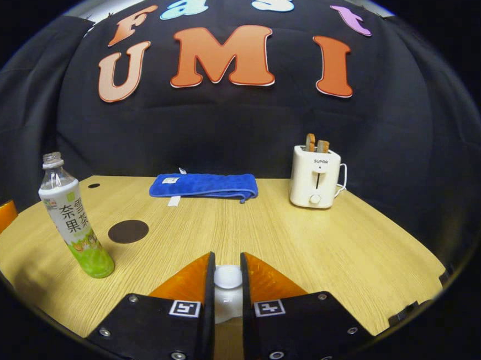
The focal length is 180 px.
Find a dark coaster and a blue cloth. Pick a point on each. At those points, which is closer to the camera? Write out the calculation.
Dark coaster: at (128, 231), depth ≈ 34.2 cm
Blue cloth: at (207, 185), depth ≈ 59.0 cm
Compare the depths: 34.2 < 59.0
Closer to the camera: dark coaster
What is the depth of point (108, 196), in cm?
54.0
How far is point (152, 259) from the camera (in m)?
0.260
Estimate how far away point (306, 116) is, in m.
0.624
